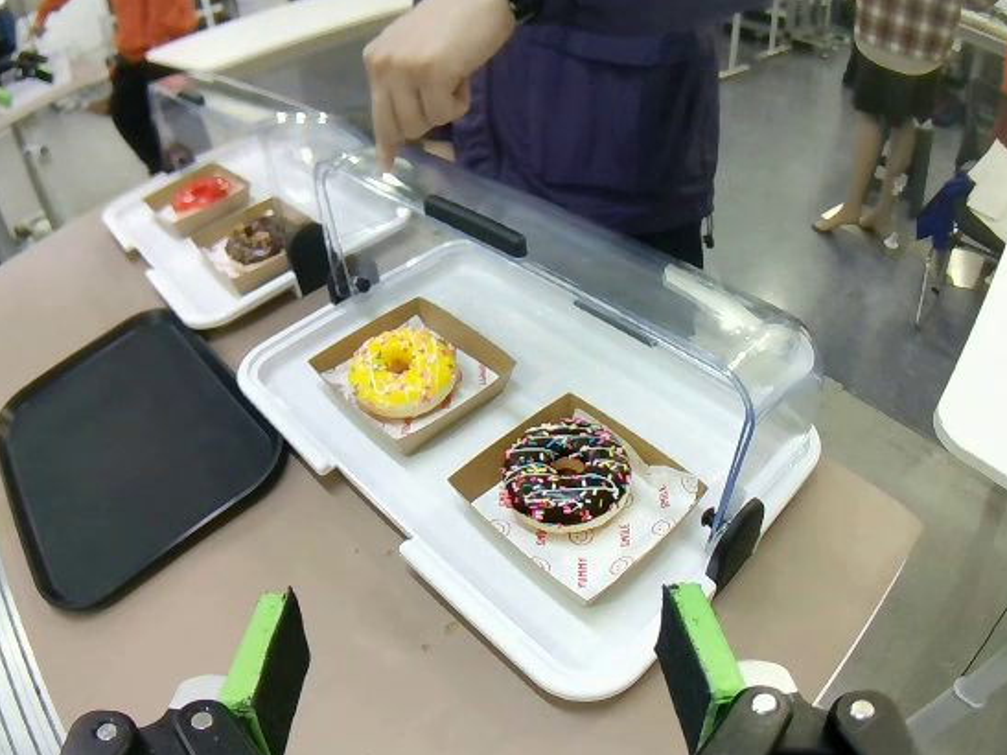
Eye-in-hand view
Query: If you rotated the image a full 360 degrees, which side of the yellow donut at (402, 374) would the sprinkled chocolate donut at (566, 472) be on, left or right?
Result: Right.
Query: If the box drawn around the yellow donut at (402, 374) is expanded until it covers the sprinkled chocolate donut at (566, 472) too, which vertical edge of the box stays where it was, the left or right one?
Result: Left.
